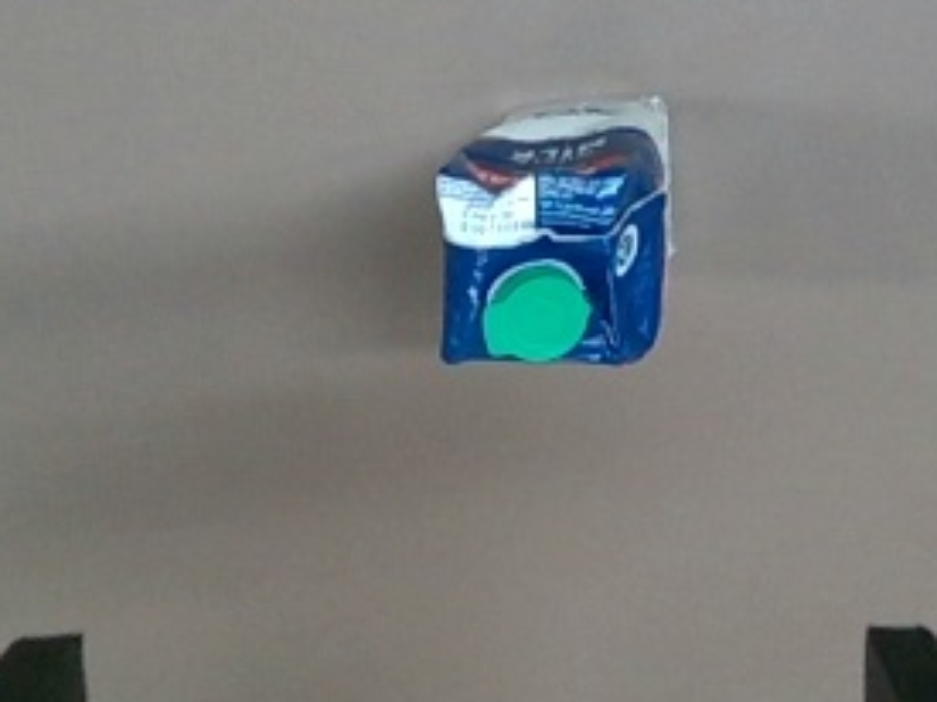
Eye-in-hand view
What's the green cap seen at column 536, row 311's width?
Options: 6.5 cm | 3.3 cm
3.3 cm
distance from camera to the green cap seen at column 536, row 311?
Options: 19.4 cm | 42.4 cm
42.4 cm
